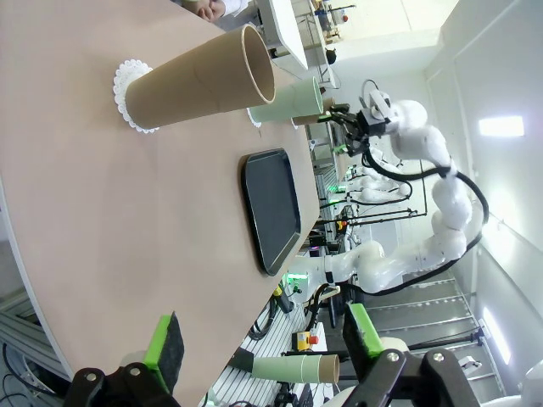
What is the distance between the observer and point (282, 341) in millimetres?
1084

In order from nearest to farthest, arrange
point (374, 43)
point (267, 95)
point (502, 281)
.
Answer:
point (267, 95)
point (502, 281)
point (374, 43)

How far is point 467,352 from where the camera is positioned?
2932mm

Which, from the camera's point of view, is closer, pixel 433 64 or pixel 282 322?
pixel 282 322

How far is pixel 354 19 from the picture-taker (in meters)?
3.716

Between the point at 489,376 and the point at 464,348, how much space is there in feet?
2.077

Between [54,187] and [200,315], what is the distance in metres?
0.264

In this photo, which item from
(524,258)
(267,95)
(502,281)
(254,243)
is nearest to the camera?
(267,95)

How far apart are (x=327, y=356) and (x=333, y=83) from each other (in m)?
3.275

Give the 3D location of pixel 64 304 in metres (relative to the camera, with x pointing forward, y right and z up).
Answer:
(0.215, -0.177, -0.085)

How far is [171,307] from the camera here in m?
0.352

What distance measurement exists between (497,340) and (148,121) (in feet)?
13.161

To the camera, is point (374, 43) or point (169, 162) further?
point (374, 43)

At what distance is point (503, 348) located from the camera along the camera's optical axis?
2.459 meters

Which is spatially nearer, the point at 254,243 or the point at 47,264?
the point at 47,264

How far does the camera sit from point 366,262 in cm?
106.5

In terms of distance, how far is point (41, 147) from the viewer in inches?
8.30

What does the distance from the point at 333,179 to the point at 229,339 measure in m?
2.535

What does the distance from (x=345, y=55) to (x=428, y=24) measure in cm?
146.1

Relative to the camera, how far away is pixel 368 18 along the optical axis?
3.662 m

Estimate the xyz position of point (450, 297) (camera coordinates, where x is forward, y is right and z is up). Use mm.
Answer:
(4112, 2840, -1417)

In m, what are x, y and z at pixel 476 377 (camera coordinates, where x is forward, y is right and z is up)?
(2.451, 2.268, -1.877)

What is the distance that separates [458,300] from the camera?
4.021 metres
